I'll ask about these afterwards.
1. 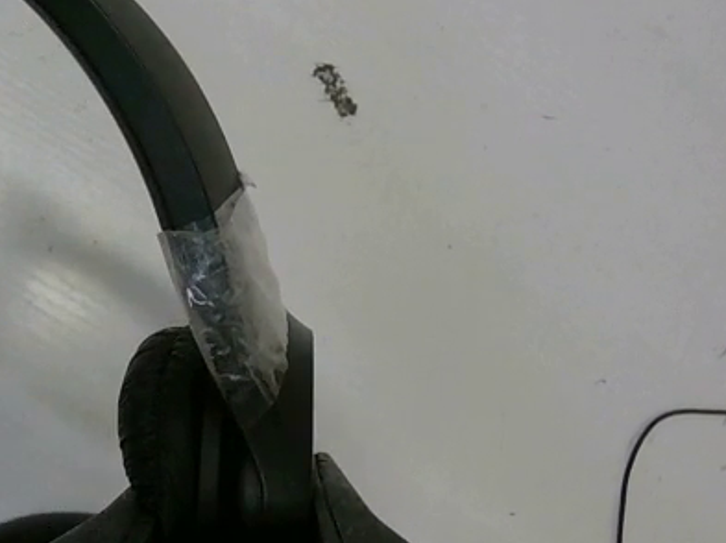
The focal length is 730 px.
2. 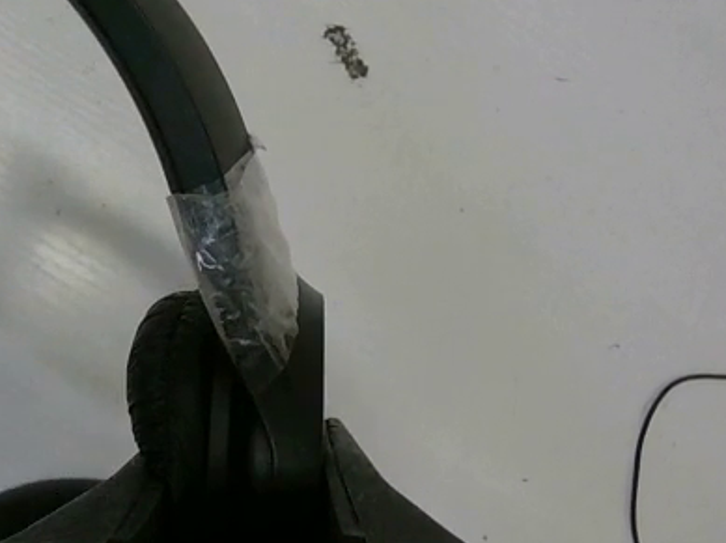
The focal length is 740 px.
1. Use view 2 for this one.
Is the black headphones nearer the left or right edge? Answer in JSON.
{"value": "left"}
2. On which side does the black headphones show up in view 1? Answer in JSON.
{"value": "left"}
